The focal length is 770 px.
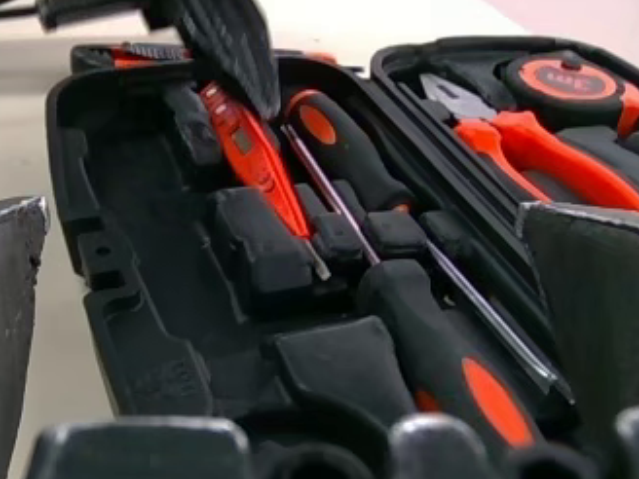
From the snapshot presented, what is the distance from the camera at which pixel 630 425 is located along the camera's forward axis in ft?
0.185

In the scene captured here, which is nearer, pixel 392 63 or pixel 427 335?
pixel 427 335

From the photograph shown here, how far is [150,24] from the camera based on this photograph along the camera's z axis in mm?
305

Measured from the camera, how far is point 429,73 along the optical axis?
0.385m

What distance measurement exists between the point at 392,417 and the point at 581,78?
0.793 ft

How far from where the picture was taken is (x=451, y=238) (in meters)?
0.271

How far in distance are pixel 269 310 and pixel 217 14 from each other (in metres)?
0.112

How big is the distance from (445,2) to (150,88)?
11.12 inches

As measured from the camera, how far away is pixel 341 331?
0.223m

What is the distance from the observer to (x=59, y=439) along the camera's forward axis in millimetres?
52

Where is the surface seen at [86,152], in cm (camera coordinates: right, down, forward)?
(-8.5, -3.2, 27.6)

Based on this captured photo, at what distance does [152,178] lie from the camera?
0.297 metres

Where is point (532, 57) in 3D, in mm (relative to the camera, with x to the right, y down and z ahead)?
(108, -93, 400)

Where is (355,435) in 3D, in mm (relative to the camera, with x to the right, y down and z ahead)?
(9, 50, 204)

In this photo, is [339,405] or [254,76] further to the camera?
[254,76]

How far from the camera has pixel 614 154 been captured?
0.330 meters

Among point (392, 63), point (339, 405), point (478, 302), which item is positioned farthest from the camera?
point (392, 63)

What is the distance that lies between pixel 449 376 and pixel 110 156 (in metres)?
0.161

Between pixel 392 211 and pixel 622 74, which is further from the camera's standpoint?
pixel 622 74

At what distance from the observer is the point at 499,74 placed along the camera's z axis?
0.396m

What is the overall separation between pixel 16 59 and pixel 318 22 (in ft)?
0.612

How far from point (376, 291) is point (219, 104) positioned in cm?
10.6

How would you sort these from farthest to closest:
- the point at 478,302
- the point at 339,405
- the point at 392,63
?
the point at 392,63
the point at 478,302
the point at 339,405
